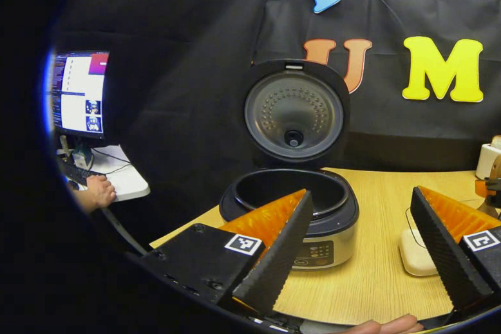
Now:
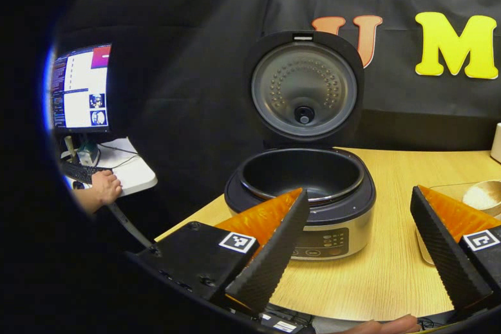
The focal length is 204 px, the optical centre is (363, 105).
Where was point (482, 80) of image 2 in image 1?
[467, 104]
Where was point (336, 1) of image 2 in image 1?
[328, 23]
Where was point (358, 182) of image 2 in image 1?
[343, 200]
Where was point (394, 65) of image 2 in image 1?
[381, 89]
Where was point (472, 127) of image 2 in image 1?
[456, 148]
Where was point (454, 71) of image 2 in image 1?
[440, 95]
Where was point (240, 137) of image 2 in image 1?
[230, 153]
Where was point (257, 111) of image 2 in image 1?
[249, 132]
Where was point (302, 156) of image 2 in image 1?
[291, 176]
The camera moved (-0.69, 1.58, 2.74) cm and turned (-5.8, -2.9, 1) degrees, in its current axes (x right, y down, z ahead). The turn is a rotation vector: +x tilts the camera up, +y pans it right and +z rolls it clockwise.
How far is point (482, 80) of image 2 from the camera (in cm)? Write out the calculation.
Same point in image 1: (467, 104)
Lens distortion: too large to triangulate
Estimated depth ≈ 66.0 cm
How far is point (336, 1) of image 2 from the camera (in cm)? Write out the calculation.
Same point in image 1: (328, 23)
Lens distortion: too large to triangulate
Estimated depth ≈ 79.1 cm
